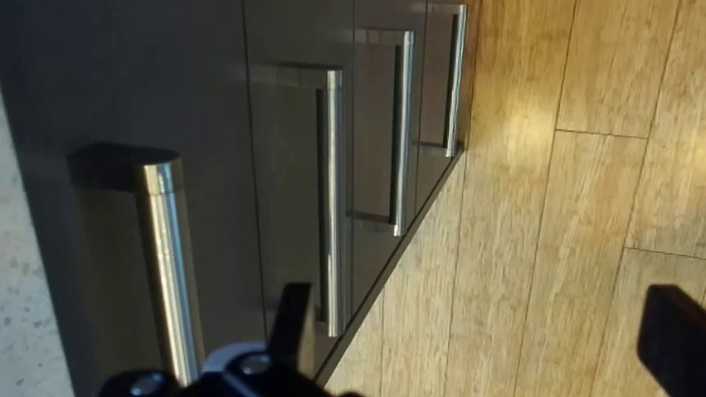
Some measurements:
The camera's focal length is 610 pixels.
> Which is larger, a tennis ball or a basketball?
A basketball is larger than a tennis ball.
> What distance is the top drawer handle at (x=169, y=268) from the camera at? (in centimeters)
21 cm
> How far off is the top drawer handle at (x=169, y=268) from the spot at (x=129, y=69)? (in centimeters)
7 cm
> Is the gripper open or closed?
The gripper is open.
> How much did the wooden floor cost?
I can't tell what the floor cost from a photo.
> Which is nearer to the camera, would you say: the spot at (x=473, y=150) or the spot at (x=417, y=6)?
the spot at (x=417, y=6)
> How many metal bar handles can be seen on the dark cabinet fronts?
Four handles
